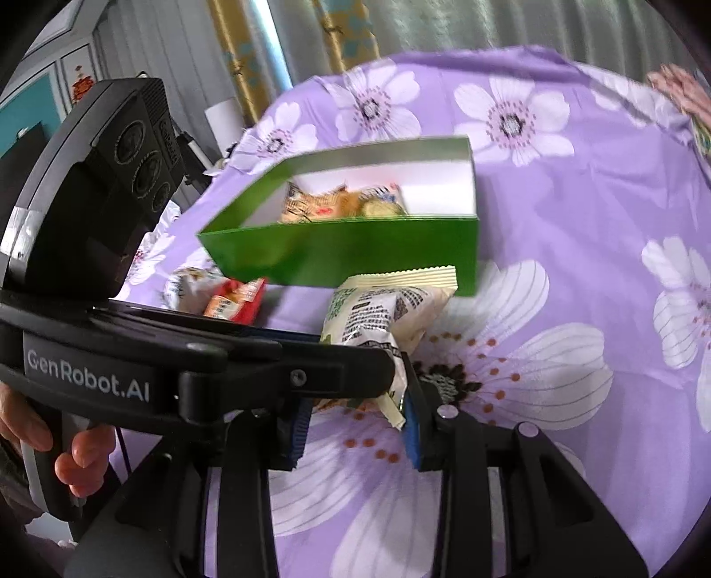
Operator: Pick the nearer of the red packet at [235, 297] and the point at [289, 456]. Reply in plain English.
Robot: Looking at the red packet at [235, 297] and the point at [289, 456], the camera sits closer to the point at [289, 456].
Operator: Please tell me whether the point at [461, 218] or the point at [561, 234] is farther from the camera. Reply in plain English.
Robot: Out of the point at [461, 218] and the point at [561, 234], the one further from the camera is the point at [561, 234].
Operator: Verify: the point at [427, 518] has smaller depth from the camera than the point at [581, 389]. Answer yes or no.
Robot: yes
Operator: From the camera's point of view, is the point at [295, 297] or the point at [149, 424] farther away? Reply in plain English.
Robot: Of the pair the point at [149, 424] and the point at [295, 297], the one farther out is the point at [295, 297].
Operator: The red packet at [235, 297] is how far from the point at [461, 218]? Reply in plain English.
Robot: The distance of the point at [461, 218] from the red packet at [235, 297] is about 210 millimeters.
